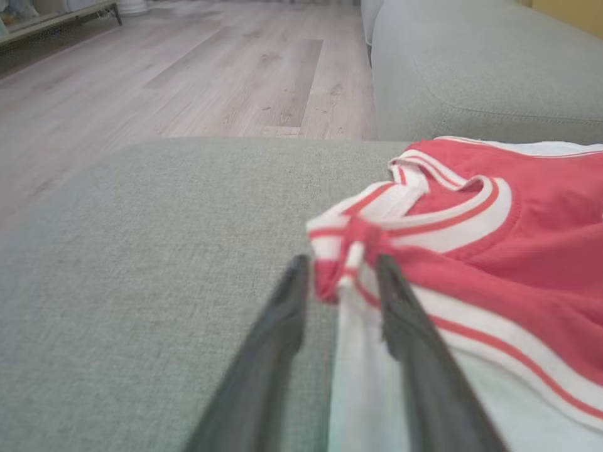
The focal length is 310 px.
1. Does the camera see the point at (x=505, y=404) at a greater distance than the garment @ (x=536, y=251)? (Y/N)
N.
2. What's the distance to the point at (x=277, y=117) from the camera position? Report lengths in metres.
1.162 m.
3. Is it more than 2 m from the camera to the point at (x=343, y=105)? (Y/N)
N.
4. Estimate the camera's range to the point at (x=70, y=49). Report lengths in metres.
1.884 m.
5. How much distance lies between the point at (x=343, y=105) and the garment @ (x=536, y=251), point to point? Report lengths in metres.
1.201 m.
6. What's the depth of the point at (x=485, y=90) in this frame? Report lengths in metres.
0.430 m.
